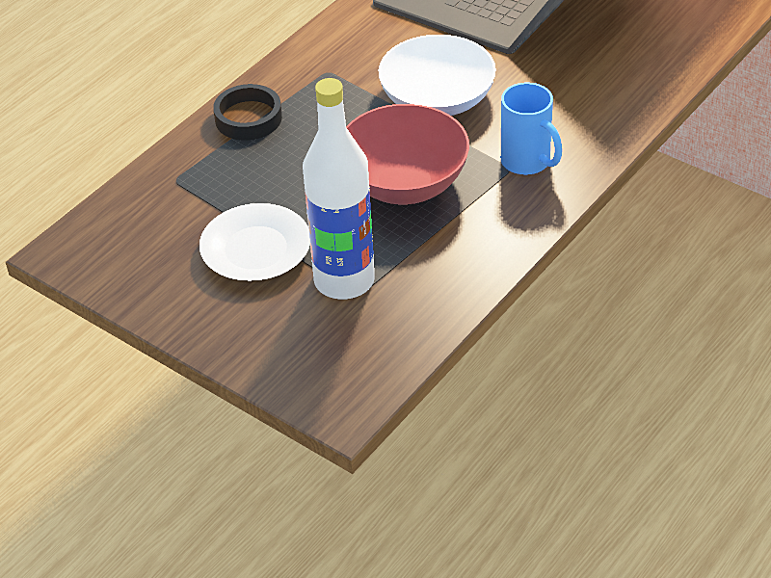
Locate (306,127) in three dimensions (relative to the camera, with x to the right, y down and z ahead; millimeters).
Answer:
(-108, -222, 2207)

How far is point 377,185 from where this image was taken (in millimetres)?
2023

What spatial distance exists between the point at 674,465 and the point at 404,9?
0.844m

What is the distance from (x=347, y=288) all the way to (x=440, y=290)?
0.117 meters

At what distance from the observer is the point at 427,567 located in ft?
8.040

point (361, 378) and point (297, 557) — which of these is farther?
point (297, 557)

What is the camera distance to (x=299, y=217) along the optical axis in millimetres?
2058

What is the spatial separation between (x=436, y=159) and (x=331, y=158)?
331 millimetres

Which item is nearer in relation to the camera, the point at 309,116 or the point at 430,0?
the point at 309,116

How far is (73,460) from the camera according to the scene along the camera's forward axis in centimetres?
262.3

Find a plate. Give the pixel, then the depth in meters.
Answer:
(254, 242), 2.045 meters

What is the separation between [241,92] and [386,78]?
0.204 meters

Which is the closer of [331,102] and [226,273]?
[331,102]

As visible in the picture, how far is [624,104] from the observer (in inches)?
87.36

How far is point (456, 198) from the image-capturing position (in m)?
2.094

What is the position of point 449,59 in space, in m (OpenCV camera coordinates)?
(0.091, -0.325, 2.271)

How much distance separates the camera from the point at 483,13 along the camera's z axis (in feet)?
7.737

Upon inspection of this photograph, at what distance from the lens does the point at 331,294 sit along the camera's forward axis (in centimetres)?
197.2
